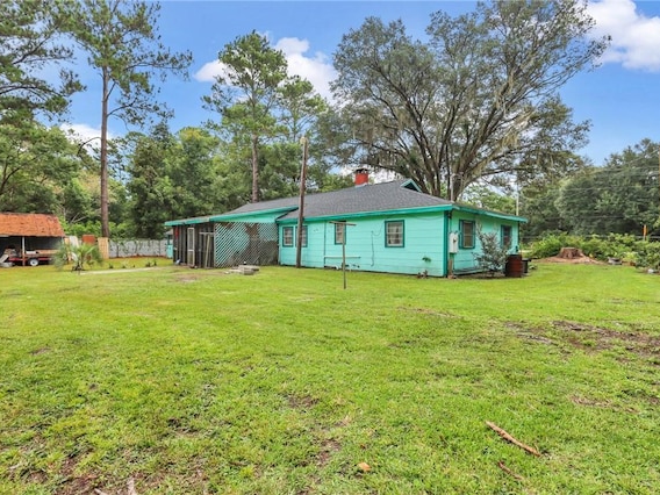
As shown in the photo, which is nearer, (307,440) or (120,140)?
(307,440)

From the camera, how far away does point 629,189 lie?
31.4 metres

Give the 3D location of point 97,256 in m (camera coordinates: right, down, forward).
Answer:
(-8.43, 0.32, 12.06)

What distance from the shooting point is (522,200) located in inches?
1468

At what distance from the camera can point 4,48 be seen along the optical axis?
1462 cm

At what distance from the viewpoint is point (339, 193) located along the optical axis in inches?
621

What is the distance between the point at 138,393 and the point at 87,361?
99 centimetres

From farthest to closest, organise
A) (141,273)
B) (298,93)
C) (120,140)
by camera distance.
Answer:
1. (298,93)
2. (120,140)
3. (141,273)

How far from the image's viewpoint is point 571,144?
705 inches

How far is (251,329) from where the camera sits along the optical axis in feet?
13.5

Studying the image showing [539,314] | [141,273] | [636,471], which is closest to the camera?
[636,471]

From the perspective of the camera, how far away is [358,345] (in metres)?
3.54

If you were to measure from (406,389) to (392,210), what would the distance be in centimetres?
889

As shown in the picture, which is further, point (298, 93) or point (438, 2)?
point (298, 93)

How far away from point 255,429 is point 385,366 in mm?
1335

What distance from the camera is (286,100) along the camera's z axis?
87.2 ft

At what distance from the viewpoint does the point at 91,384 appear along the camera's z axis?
259 centimetres

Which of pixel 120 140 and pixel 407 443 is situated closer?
pixel 407 443

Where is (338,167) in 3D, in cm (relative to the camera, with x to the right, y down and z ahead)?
(56, -532, 2259)

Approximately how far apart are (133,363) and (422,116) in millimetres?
20044

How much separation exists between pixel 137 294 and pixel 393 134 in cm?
1746

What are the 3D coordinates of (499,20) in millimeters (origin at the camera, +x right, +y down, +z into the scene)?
(8250, -11103, 16669)

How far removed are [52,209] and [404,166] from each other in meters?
25.2
